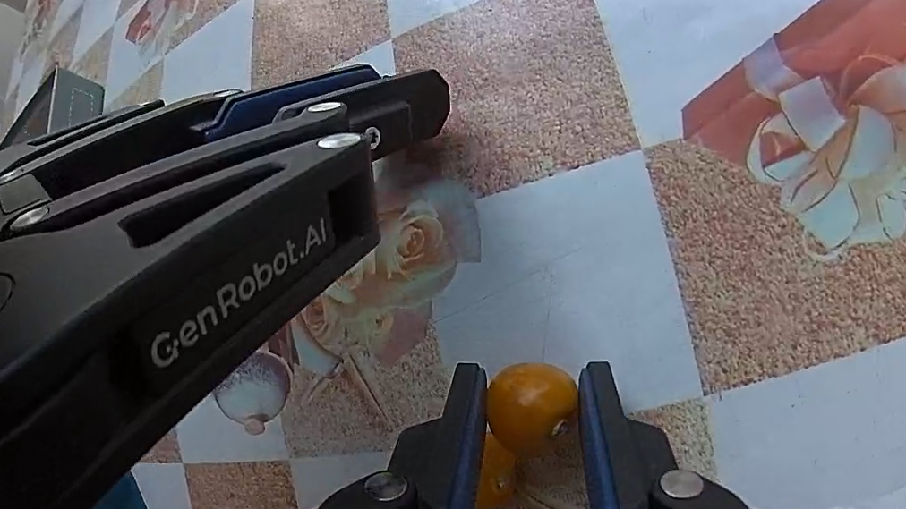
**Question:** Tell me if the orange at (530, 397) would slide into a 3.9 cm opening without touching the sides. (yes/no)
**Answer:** Yes

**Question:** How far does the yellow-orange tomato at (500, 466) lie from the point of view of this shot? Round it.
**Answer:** 13 cm

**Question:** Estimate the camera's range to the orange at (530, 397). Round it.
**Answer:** 12 cm

